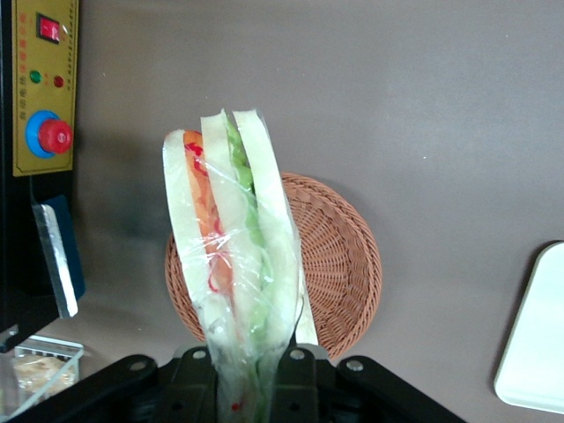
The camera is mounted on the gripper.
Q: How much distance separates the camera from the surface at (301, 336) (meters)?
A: 0.157
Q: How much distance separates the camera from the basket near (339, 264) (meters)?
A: 0.486
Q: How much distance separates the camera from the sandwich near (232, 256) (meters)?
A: 0.142
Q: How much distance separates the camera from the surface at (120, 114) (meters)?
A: 0.474
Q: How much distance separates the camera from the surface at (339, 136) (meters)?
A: 0.451
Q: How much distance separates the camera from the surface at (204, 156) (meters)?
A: 0.158
